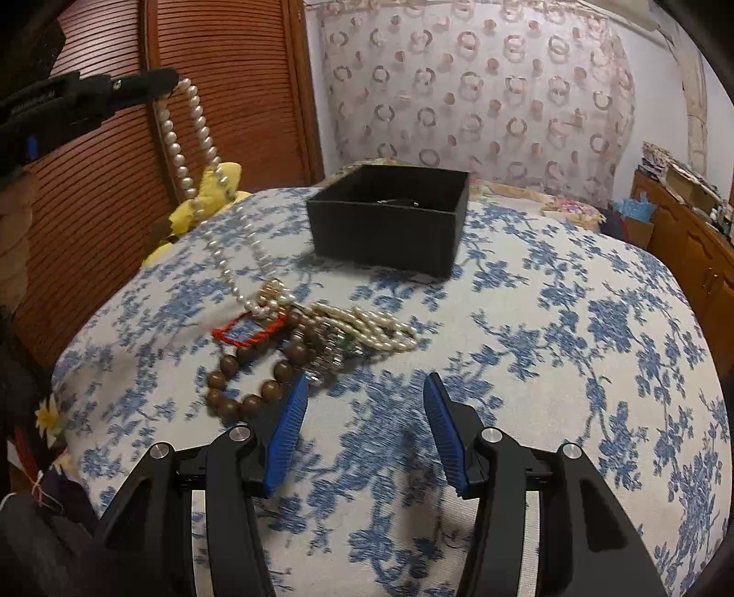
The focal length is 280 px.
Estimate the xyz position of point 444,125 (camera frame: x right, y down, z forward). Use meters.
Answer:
(0.564, -1.311, 1.645)

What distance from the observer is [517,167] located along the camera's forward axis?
1616 millimetres

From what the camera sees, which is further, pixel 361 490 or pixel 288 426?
pixel 361 490

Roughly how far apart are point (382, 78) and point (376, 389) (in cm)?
222.8

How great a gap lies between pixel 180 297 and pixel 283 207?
0.676 feet

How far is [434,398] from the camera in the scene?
0.10 meters

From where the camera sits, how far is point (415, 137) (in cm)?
179.4

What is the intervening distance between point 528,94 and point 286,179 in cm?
166.2

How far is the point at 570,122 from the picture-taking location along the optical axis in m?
1.19

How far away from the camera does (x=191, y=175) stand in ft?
2.41

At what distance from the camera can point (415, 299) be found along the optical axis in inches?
8.19

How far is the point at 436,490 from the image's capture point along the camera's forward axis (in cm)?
10.9

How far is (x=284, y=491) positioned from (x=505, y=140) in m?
2.15

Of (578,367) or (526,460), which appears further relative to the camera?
(578,367)

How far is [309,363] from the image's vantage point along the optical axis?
15.3 centimetres

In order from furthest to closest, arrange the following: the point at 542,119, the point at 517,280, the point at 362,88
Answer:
the point at 362,88
the point at 542,119
the point at 517,280

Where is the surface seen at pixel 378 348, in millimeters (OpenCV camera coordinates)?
(8, 23, 167)

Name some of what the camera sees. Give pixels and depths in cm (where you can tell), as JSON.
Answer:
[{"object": "blue-flowered cloth", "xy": [550, 348], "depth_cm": 15.9}, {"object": "black open box", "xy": [391, 221], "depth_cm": 20.7}, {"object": "wooden slatted door", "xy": [220, 91], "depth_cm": 68.5}, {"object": "pearl necklace", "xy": [179, 159]}, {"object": "red cord bracelet", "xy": [243, 331]}]
